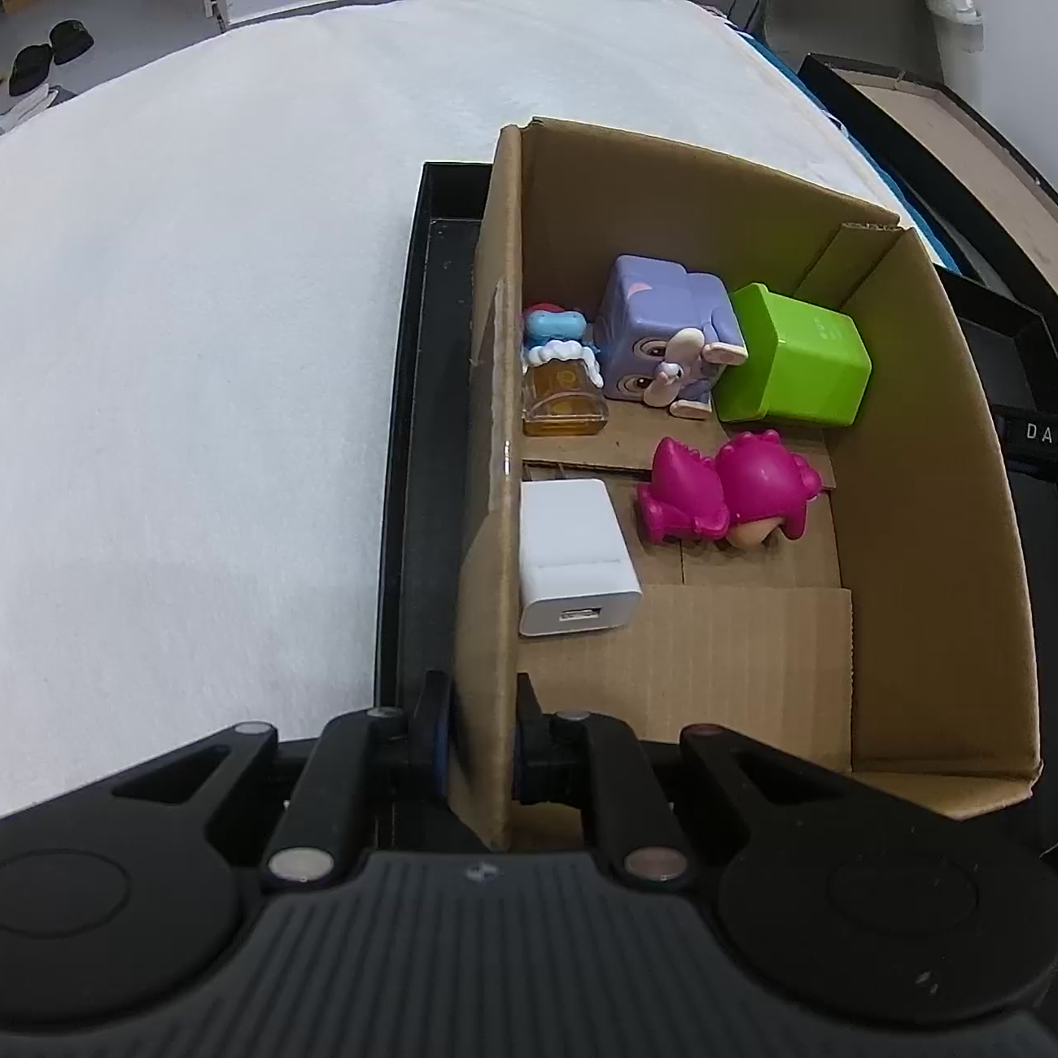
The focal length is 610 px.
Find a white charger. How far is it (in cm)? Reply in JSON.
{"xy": [572, 558], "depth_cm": 17.3}
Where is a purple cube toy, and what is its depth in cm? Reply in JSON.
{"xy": [666, 338], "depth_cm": 19.0}
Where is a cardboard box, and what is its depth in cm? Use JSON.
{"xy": [926, 505], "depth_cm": 16.3}
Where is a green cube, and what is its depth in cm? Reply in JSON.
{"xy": [796, 367], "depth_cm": 18.6}
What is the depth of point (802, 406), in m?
0.196
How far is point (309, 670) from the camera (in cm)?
19.3
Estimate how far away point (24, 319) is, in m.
0.221
